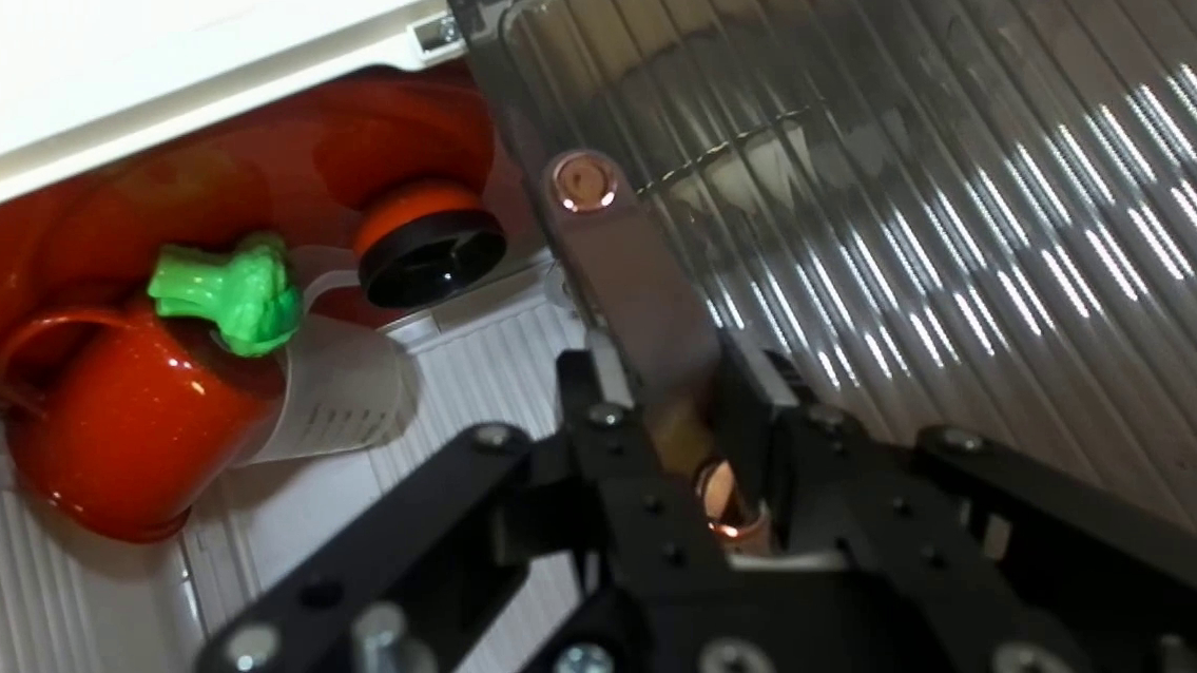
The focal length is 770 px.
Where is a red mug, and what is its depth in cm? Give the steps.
Pixel: (154, 407)
Opposite edges: (11, 333), (221, 470)
Size in the image = sqrt((221 - 11)^2 + (470 - 333)^2) = 251 px
True size: about 10.4 cm
Distance = focal length * true size / size in the image = 770 * 10.4 / 251 = 31.9 cm
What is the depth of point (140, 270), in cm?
32.7
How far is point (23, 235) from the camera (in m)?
0.280
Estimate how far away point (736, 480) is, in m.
0.154
